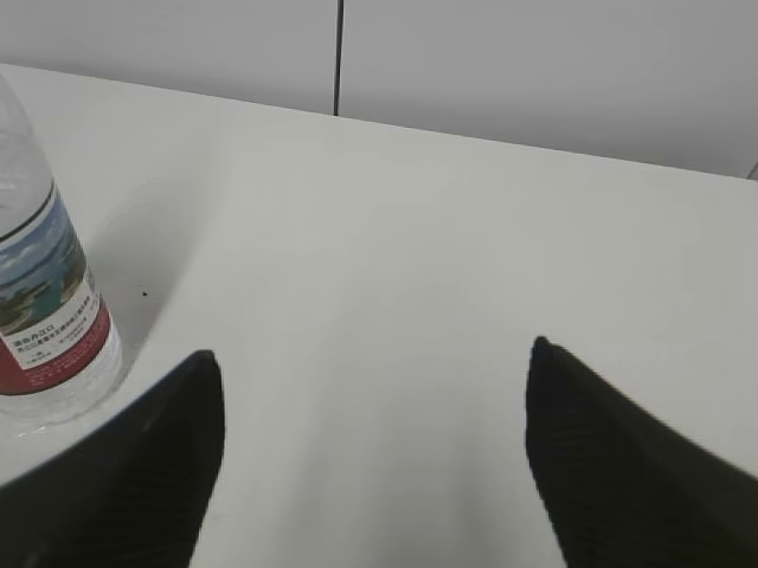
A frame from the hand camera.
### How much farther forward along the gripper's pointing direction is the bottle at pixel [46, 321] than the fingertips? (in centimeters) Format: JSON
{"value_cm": 10.0}

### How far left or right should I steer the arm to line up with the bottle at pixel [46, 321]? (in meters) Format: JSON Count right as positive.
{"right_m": -0.125}

